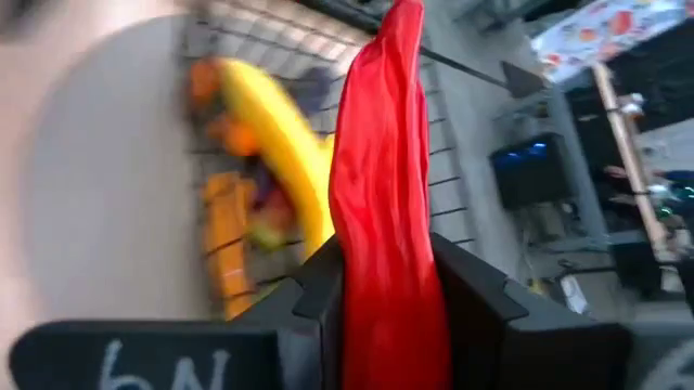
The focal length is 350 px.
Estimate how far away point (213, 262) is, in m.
0.268
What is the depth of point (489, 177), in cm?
245.8
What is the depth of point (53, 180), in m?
0.218
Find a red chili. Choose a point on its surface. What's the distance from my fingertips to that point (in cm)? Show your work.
Where the fingertips would meet: pixel (380, 254), depth: about 10.9 cm
Red chili: pixel (382, 163), depth: about 8.9 cm
Forward = object depth - fingertip depth = 8.9 - 10.9 = -2.0 cm
Right of the fingertips: about -0.1 cm
Down from the fingertips: about -2.6 cm
Straight-line distance = sqrt(forward^2 + right^2 + down^2) = sqrt((-2.0)^2 + (-0.1)^2 + (-2.6)^2) = 3.3 cm
